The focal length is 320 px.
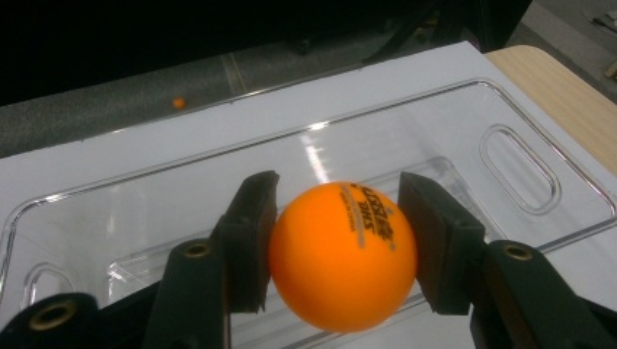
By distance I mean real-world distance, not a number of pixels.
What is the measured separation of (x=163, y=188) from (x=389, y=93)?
20.7 centimetres

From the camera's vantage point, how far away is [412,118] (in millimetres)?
199

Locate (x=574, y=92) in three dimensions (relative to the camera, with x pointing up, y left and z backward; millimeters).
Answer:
(82, -264, -310)

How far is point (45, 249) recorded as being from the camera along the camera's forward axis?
0.15 m

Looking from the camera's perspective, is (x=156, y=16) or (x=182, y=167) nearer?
(x=182, y=167)

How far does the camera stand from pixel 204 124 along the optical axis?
0.27m

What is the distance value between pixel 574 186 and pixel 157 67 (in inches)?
52.15

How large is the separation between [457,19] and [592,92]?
3.461 feet

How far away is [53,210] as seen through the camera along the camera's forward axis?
0.15 m

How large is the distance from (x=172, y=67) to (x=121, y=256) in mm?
1276

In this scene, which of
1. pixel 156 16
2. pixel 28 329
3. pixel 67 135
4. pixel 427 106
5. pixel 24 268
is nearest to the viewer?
pixel 28 329

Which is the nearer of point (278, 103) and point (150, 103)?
point (278, 103)

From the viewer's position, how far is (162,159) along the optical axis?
0.805 feet

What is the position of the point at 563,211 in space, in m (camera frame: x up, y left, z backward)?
(-0.019, -0.132, -0.160)

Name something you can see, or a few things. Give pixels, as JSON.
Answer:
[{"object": "clear plastic tray", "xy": [467, 109]}, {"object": "orange ping-pong ball", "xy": [342, 255]}]

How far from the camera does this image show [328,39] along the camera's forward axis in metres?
1.41

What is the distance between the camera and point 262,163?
0.603 ft

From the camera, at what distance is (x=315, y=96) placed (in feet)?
0.93
